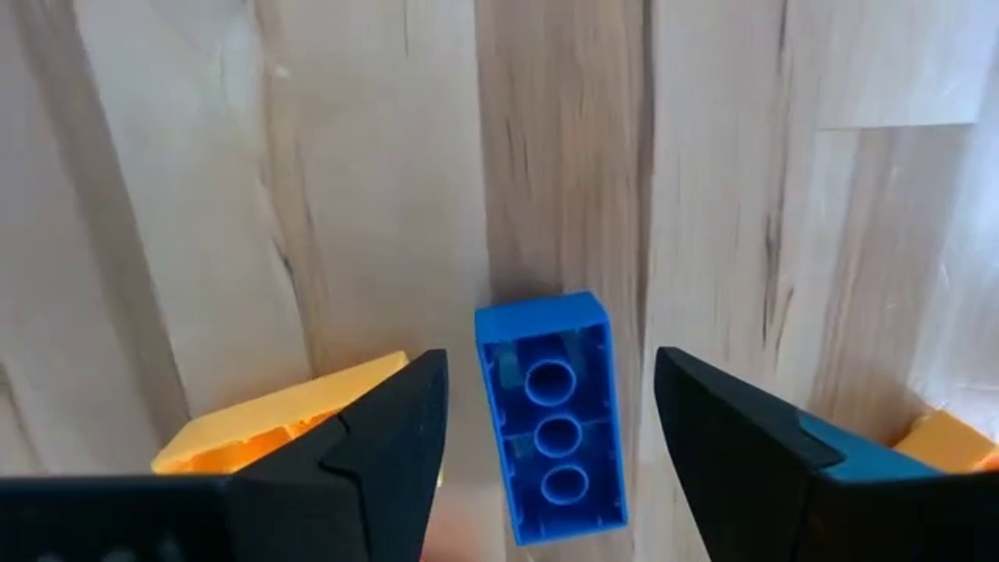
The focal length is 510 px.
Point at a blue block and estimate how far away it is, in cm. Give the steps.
Pixel: (545, 414)
Opposite edges: (493, 429), (617, 409)
Size in the image = sqrt((617 - 493)^2 + (429 - 409)^2) = 126 px
Physical size: about 3.1 cm
Distance from the camera = focal length * physical size / size in the image = 510 * 3.1 / 126 = 12.5 cm
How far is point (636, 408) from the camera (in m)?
0.155
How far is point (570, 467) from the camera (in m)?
0.130
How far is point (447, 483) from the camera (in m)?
0.158
